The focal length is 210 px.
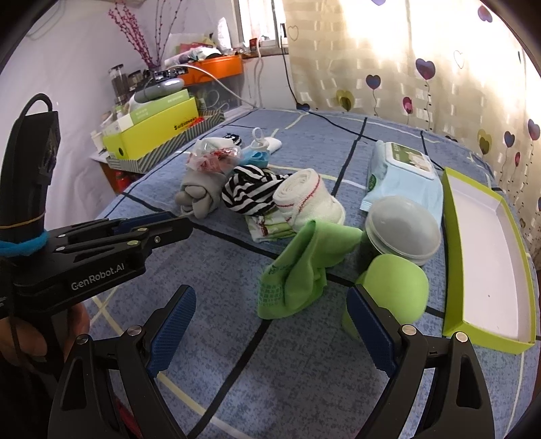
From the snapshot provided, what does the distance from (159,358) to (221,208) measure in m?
0.22

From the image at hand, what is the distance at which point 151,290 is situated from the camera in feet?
0.61

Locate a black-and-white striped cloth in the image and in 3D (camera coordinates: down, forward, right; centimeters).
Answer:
(250, 192), at (-3.6, 19.9, -1.9)

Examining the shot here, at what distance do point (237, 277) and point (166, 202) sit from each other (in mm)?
182

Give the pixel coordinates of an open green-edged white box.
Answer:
(486, 256)

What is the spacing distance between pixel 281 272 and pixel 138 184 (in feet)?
1.12

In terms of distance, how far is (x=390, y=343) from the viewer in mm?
61

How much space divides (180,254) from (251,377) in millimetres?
150

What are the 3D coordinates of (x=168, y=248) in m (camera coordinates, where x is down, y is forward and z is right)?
(0.022, 0.225, -0.121)

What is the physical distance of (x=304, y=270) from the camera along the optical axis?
0.14 metres

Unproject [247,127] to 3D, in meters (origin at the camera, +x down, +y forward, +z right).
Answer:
(-0.252, 0.467, -0.056)

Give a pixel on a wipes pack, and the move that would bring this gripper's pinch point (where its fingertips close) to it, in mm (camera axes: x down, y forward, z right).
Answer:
(405, 172), offset (-98, 53, 145)

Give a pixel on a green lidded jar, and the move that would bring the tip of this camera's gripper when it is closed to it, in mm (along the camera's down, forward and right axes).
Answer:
[392,287], offset (-1, -20, 74)

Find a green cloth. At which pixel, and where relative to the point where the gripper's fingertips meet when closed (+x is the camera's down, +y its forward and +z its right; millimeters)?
(304, 266), offset (-12, 7, 22)

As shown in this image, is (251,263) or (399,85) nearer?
(251,263)

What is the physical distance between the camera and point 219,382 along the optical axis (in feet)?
0.40

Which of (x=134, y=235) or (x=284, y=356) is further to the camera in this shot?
(x=284, y=356)

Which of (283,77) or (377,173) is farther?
(283,77)

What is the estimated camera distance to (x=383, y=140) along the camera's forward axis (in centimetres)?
39.3

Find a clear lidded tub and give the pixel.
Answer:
(402, 229)

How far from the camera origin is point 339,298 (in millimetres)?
167

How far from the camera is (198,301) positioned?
0.583 ft

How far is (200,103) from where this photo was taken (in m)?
0.59
